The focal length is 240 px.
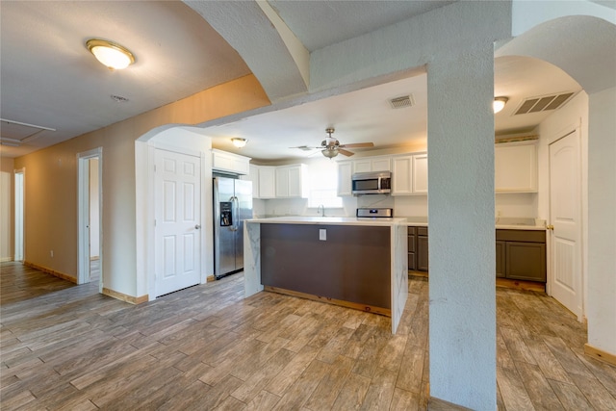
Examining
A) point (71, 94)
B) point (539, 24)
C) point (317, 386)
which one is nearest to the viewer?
point (539, 24)

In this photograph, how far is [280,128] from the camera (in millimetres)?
3672

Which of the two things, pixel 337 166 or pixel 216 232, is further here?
pixel 337 166

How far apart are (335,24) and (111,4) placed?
132 cm

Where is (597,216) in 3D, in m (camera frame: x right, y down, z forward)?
(2.29, 0.08, 1.93)

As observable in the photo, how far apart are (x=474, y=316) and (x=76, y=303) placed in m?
4.45

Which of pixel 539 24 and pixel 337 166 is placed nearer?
pixel 539 24

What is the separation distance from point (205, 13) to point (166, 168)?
8.75 feet

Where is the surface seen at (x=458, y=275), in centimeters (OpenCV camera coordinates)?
(87, 41, 141)

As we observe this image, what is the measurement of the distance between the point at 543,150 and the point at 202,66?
14.6 ft

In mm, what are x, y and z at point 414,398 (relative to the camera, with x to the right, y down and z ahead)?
(687, 1249, 1573)

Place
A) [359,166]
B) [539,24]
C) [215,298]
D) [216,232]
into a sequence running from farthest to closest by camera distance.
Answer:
[359,166]
[216,232]
[215,298]
[539,24]

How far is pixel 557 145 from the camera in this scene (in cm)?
305

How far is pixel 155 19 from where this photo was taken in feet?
5.05

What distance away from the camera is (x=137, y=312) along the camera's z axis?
292 centimetres

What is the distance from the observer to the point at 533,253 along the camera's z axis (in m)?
3.46

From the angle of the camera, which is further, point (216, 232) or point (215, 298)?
point (216, 232)

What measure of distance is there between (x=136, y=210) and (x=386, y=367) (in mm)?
3329

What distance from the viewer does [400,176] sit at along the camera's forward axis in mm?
4637

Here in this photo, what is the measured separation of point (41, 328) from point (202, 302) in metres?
1.55

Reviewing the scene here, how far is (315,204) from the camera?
5.80 meters

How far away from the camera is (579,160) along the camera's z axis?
255cm

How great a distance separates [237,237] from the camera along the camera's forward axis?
4543 millimetres
